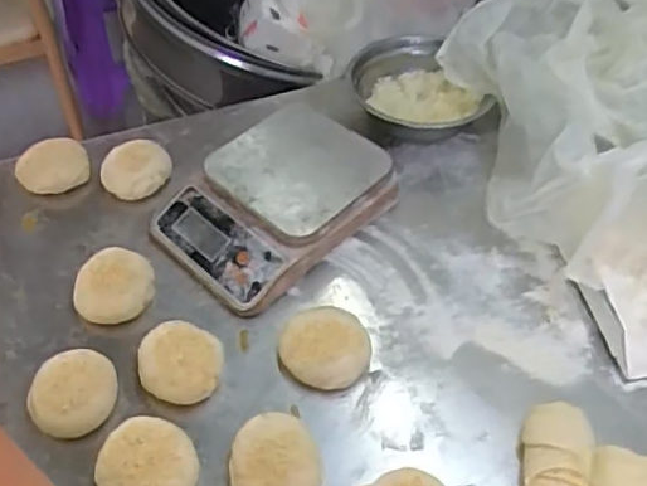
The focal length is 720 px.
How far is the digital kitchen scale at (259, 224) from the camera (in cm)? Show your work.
Endpoints: (193, 277), (366, 137)
Physical size: about 22.0 cm
Size in the image = sqrt((366 - 193)^2 + (277 - 137)^2) = 223 px
Depth = focal length * physical size / size in the image = 720 * 22.0 / 223 = 71.0 cm
